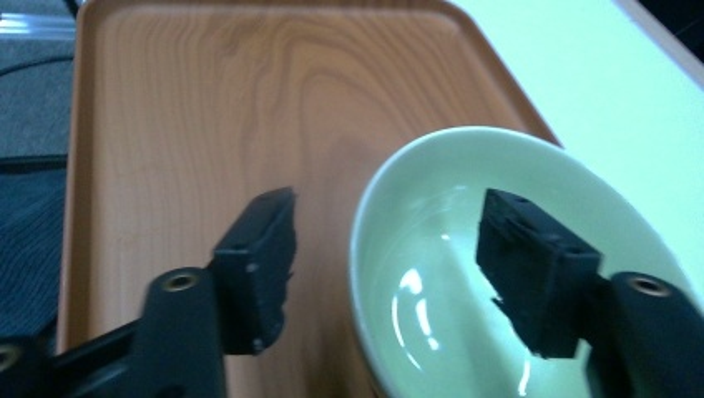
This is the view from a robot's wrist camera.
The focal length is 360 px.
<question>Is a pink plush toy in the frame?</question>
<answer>No.</answer>
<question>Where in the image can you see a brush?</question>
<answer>Not found.</answer>
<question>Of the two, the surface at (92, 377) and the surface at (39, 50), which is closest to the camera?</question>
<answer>The surface at (92, 377).</answer>
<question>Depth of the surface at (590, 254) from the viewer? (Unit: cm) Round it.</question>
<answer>About 7 centimeters.</answer>
